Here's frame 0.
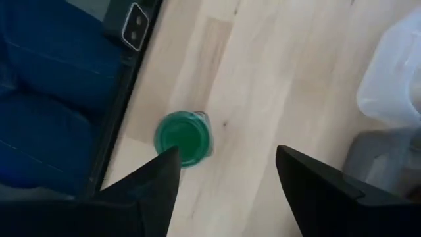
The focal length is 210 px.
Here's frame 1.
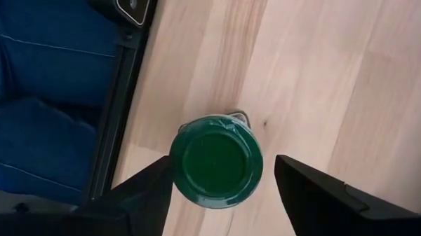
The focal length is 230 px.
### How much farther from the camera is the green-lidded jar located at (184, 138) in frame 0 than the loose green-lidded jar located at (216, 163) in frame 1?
6.7 cm.

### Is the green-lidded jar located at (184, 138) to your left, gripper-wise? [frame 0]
Yes.

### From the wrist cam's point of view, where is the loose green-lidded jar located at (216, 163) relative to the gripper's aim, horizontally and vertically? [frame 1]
0.6 cm left, then 0.6 cm up.

